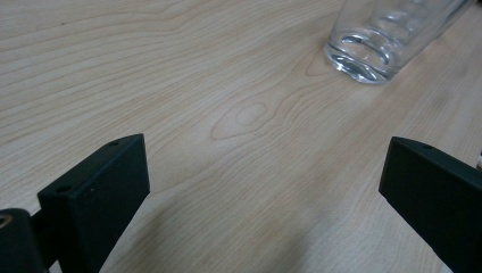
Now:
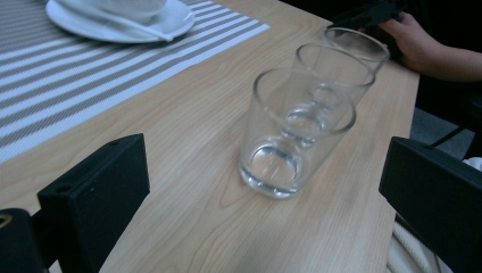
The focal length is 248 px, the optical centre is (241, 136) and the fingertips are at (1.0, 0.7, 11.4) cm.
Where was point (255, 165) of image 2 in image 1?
[345, 46]
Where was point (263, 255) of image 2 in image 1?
[349, 119]
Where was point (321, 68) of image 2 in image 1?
out of view
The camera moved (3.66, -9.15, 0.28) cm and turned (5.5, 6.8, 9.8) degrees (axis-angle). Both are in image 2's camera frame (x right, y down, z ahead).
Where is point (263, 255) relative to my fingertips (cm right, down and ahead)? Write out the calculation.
In image 1: (349, 119)
Lens distortion: small
Corrected for the turn = (349, 119) rotated by (-5.5, -6.8, -9.8) degrees = (313, 128)
Parallax in y = 128 - 255 = -127 px
Pixels from centre = 128 - 136 = -8 px
Depth = (focal length · move down - pixels from centre · move ahead) / parallax = (248 · (-9.15) - (-8) · 0.28) / (-127) = (-2269.2 - (-2.24)) / (-127) = -2266.96 / (-127) = 17.9 cm
Right of the camera = (x - centre x) · depth / focal length = (263 - 241) · 17.9 / 248 = 1.6 cm
Down from the camera = (y - centre y) · depth / focal length = (255 - 136) · 17.9 / 248 = 8.6 cm
Offset = (right, down, depth) - fingertips = (1.6, 8.6, 17.9) - (1.0, 0.7, 11.4) = (0.6, 7.9, 6.5) cm
Between the fingers? no
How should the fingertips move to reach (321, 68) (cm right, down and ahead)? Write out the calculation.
In image 1: out of view, so can't triangulate
Estimated depth ≈ 26.6 cm
Right of the camera = (x - centre x) · depth / focal length = (321 - 241) · 26.6 / 248 = 8.6 cm
Down from the camera = (y - centre y) · depth / focal length = (68 - 136) · 26.6 / 248 = -7.3 cm
Offset = (right, down, depth) - fingertips = (8.6, -7.3, 26.6) - (1.0, 0.7, 11.4) = (7.6, -8.0, 15.2) cm
Between the fingers? no
